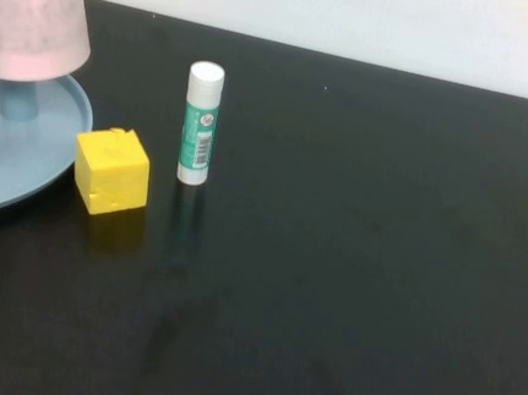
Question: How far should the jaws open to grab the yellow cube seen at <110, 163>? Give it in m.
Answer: 0.040

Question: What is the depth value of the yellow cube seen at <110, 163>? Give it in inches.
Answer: 14.3

